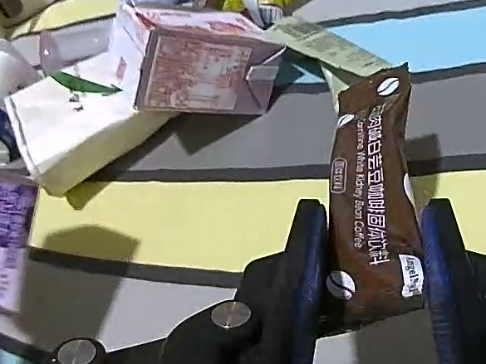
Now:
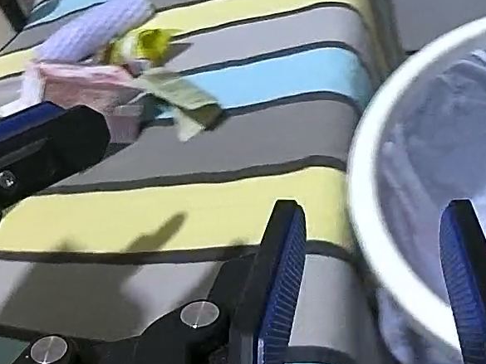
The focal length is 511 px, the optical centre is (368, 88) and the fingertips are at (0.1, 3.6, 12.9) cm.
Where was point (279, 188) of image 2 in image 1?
out of view
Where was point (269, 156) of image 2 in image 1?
[480, 142]
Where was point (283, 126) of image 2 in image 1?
out of view
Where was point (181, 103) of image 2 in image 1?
[343, 65]
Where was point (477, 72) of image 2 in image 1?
out of view
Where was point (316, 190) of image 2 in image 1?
out of view
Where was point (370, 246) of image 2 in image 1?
out of view
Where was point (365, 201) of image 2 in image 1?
out of view
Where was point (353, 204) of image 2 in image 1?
out of view
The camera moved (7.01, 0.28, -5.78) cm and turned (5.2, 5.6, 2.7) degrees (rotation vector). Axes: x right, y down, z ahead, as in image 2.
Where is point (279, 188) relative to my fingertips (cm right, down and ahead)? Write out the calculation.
In image 1: out of view, so can't triangulate
Estimated depth ≈ 22.9 cm
Right of the camera ≈ -4.1 cm
Down from the camera ≈ 4.6 cm
From the fingertips = (right, down, depth) − fingertips = (-4.1, 4.6, 22.9) − (0.1, 3.6, 12.9) = (-4.2, 1.0, 10.0) cm
Between the fingers? no
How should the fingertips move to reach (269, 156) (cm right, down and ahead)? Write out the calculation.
In image 1: (480, 142)
Lens distortion: small
With the camera's turn undone = (480, 142) rotated by (-5.2, -5.6, -2.7) degrees = (433, 184)
Disparity in x = 433 − 269 = 164 px
Pixels from centre = 433 − 368 = 65 px
Depth = (focal length × move right − pixels from centre × move ahead) ÷ disparity = (511 × 7.01 − 65 × (-5.78)) ÷ 164 = (3582.11 − (-375.7)) ÷ 164 = 3957.81 ÷ 164 = 24.1 cm
Right of the camera = (x − centre x) × depth ÷ focal length = (269 − 368) × 24.1 ÷ 511 = -4.7 cm
Down from the camera = (y − centre y) × depth ÷ focal length = (156 − 88) × 24.1 ÷ 511 = 3.2 cm
From the fingertips = (right, down, depth) − fingertips = (-4.7, 3.2, 24.1) − (0.1, 3.6, 12.9) = (-4.8, -0.4, 11.2) cm
Between the fingers? no
